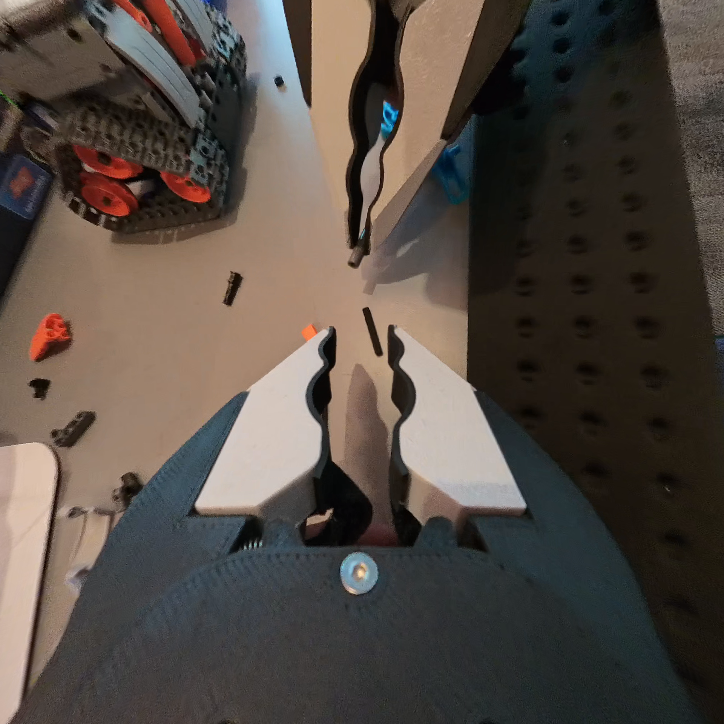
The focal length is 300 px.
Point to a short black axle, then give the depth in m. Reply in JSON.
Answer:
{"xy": [372, 331], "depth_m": 0.183}

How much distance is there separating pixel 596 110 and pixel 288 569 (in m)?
0.24

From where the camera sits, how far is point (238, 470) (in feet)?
0.23

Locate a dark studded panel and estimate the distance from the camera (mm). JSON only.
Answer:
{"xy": [587, 352], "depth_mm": 137}

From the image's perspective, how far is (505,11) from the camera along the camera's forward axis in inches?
3.93

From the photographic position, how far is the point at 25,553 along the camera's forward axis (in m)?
0.21

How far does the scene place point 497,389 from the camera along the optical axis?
144mm

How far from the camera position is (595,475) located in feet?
0.41

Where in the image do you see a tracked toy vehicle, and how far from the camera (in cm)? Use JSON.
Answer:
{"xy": [137, 129], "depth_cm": 19.5}

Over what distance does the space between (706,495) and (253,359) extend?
0.23 m

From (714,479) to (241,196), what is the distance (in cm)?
31.7

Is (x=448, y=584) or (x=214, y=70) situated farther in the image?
(x=214, y=70)

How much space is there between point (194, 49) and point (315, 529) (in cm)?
33.2

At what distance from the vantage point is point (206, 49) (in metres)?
0.21

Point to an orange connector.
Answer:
(309, 332)

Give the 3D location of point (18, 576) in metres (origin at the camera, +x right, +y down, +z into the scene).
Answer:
(-0.232, 0.144, 0.205)

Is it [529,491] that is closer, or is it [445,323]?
[529,491]

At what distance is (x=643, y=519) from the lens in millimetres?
118

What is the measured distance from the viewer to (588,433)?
12.9cm

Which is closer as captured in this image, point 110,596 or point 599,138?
point 110,596

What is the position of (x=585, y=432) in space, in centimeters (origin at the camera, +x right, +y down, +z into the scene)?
(9.5, 3.0, 13.0)
